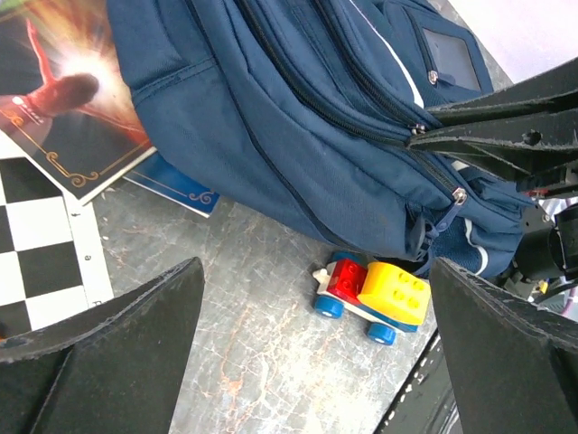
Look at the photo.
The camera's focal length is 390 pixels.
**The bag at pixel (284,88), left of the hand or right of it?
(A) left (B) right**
A

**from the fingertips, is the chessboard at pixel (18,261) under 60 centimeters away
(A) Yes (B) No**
A

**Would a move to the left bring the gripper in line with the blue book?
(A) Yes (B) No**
A

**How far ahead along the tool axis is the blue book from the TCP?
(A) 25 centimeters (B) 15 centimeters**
B

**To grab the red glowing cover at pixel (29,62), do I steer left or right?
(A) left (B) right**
A

